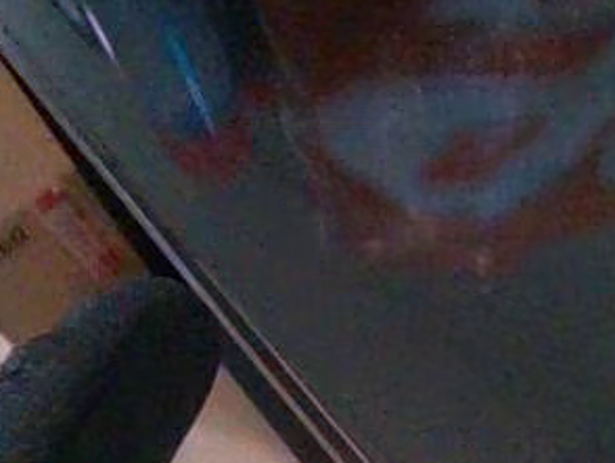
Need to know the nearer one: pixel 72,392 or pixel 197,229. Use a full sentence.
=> Of the two, pixel 72,392 and pixel 197,229, the one nearest the camera is pixel 72,392.
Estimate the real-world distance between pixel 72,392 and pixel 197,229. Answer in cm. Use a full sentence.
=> The segment joining pixel 72,392 and pixel 197,229 has a length of 20.3 centimeters.
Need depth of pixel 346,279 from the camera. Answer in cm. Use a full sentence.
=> In this image, the depth of pixel 346,279 is roughly 24.9 centimeters.
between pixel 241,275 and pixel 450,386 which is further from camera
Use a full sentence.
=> As for pixel 241,275 and pixel 450,386, the farther away is pixel 241,275.
